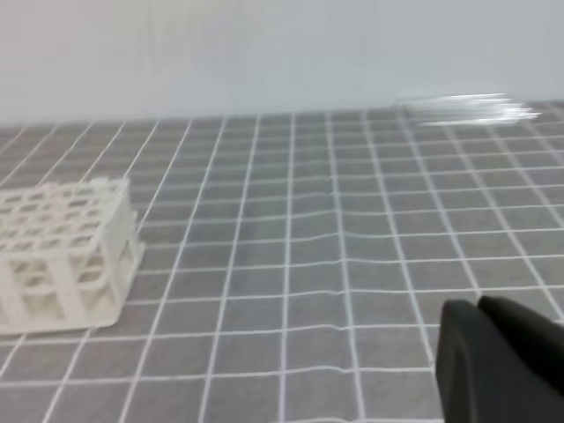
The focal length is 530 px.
Operator: Is the camera closer to point column 318, row 18 than to the holder seen at column 62, row 251? (Y/N)
Robot: N
Operator: Work out how far point column 87, row 337 is from the camera's viewpoint. No need to be exact. Spell it out.
Robot: fifteen inches
Operator: Please tell me the depth of point column 202, row 134 as seen from the camera. No need to be exact. Spell it out.
Robot: twenty-eight inches
Operator: which of point column 213, row 216 and point column 354, row 330 does the camera see from farther away
Robot: point column 213, row 216
